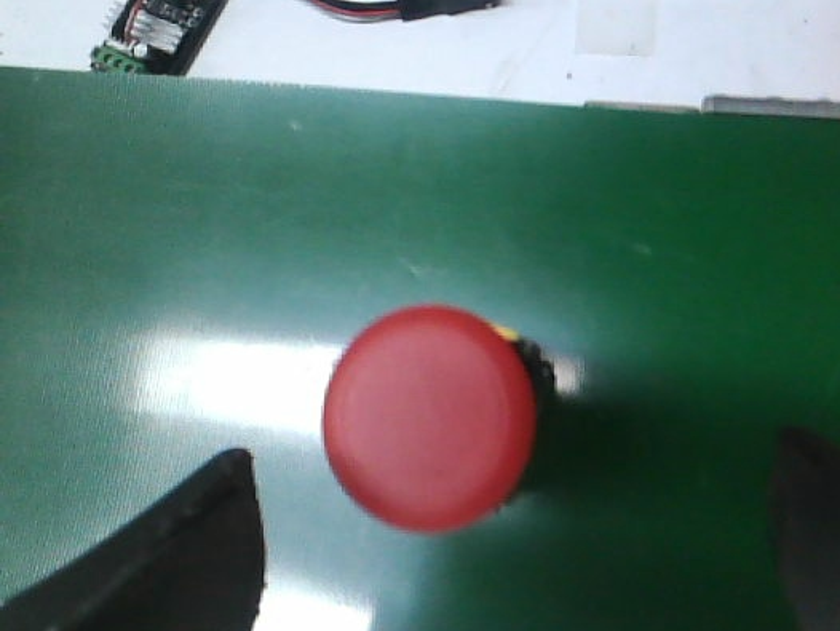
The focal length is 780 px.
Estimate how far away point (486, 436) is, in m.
0.112
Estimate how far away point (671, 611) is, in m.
0.197
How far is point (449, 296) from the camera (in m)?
0.217
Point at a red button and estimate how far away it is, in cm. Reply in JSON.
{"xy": [431, 403], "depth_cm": 11.3}
